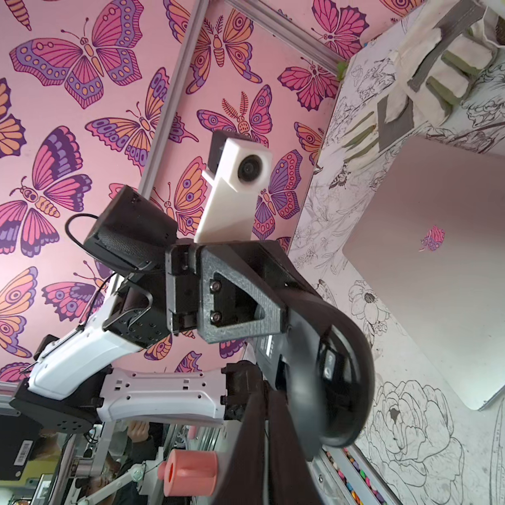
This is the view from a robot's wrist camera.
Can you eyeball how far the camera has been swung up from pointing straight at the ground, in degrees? 71°
